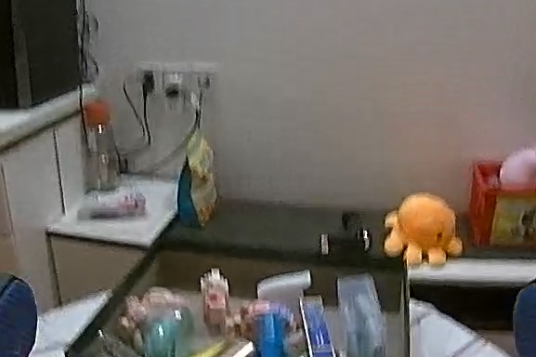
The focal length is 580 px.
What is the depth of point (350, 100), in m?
1.553
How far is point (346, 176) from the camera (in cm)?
160.5
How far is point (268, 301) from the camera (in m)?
0.540
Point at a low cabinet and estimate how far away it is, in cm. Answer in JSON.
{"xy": [516, 268], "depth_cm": 123.6}
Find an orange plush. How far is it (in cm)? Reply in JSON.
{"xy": [423, 226], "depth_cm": 129.2}
